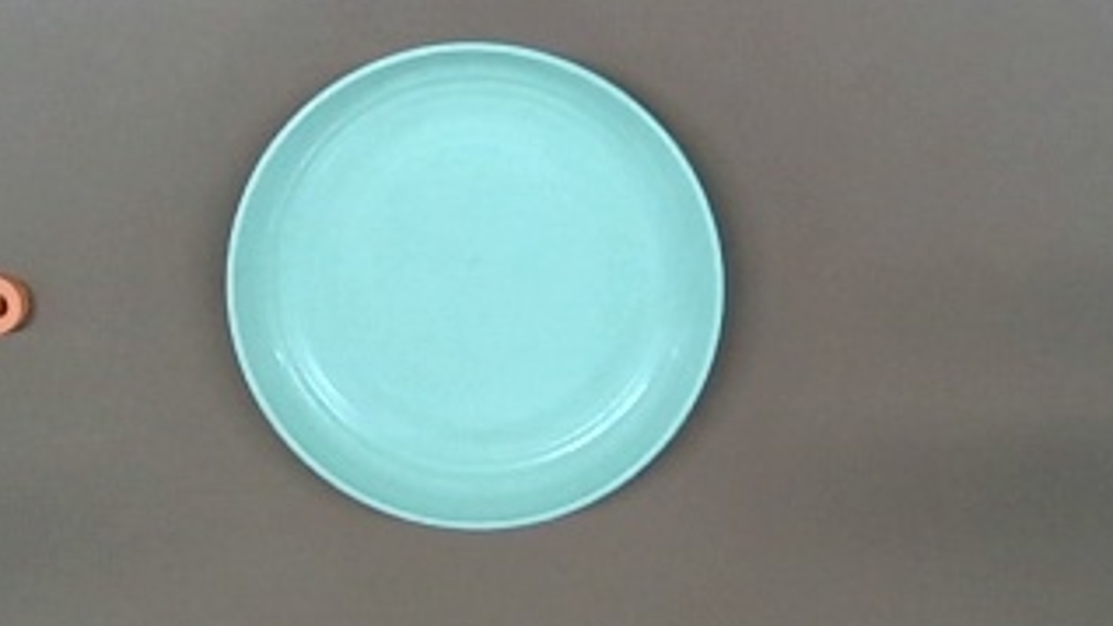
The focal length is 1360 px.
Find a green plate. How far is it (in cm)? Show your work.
Location: (474, 285)
Endpoints: (225, 286), (726, 286)
Span in the image = 726 - 225 = 501 px
Real span ≈ 20.1 cm
Depth = focal length · real span / span in the image = 1360 · 20.1 / 501 = 54.6 cm
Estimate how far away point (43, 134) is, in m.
0.564
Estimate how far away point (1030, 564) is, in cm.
57.5
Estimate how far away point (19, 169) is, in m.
0.567
